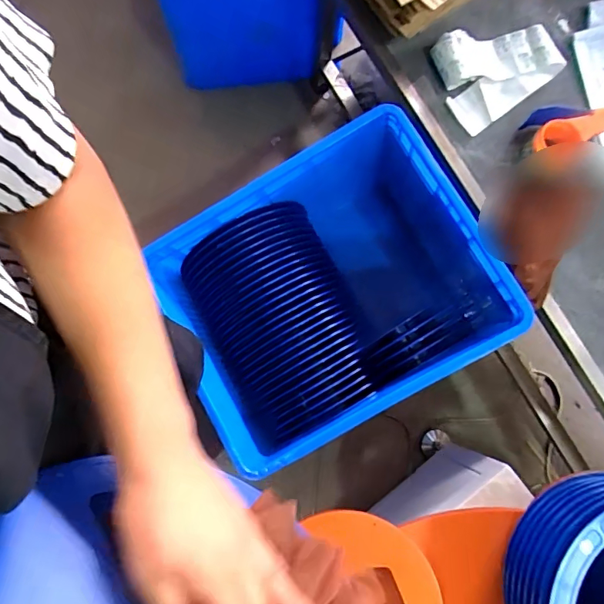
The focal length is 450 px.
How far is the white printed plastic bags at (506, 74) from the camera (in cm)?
83.9
